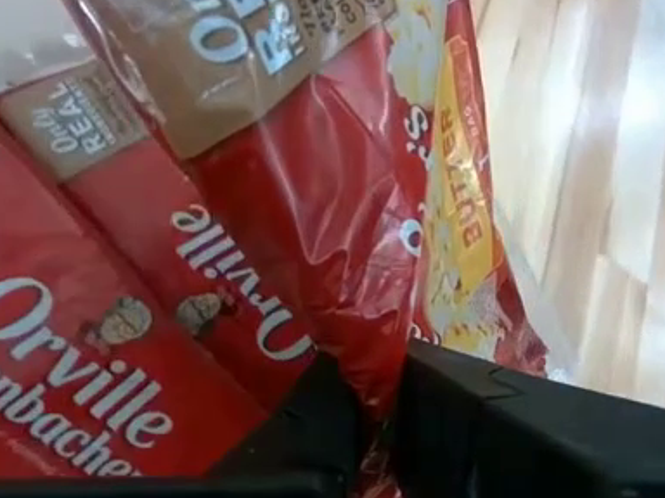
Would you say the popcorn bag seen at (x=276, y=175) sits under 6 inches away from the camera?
yes
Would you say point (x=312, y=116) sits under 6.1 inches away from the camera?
yes
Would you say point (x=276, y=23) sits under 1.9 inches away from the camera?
no
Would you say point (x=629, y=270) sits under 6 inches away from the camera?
no
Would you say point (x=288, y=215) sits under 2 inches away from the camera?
no
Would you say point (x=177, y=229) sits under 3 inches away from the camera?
no
